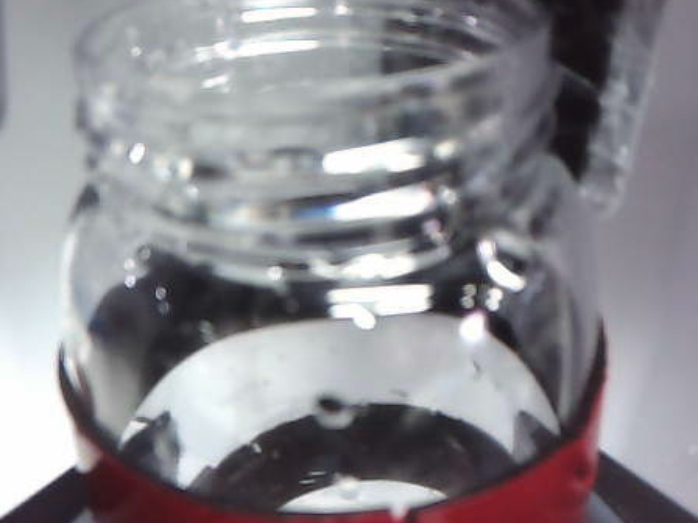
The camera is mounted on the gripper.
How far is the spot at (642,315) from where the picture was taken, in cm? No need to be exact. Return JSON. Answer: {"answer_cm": 13}
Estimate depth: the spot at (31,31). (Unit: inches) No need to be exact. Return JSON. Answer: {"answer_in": 5}
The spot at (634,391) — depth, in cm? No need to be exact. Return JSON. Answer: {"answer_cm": 14}
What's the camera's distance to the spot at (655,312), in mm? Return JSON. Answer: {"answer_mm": 131}
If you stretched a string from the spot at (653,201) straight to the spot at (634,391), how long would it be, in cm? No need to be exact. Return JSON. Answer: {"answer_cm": 4}
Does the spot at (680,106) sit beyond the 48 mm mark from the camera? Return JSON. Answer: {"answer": true}
